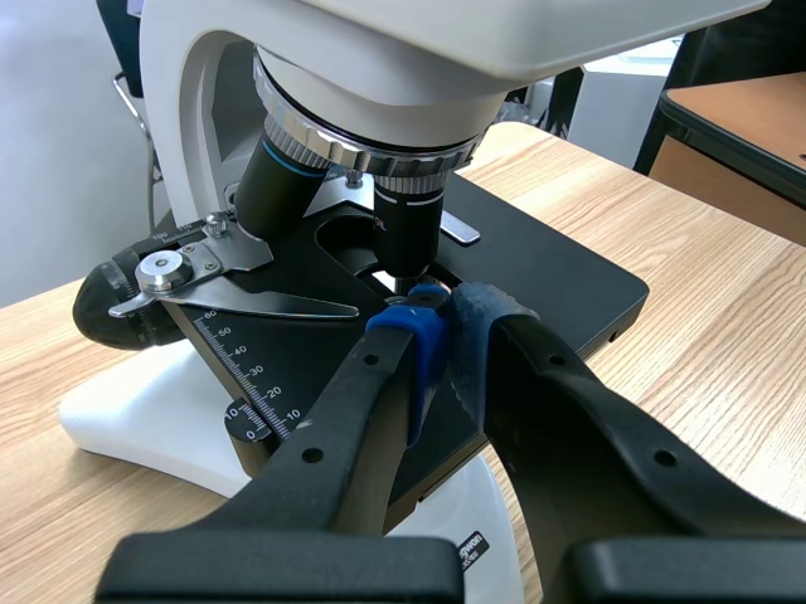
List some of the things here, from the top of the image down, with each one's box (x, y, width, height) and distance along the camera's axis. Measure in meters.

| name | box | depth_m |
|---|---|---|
| white microscope | [60, 0, 707, 604] | 0.294 |
| brown desk | [650, 73, 156, 172] | 0.790 |
| brown desk | [0, 125, 806, 479] | 0.415 |

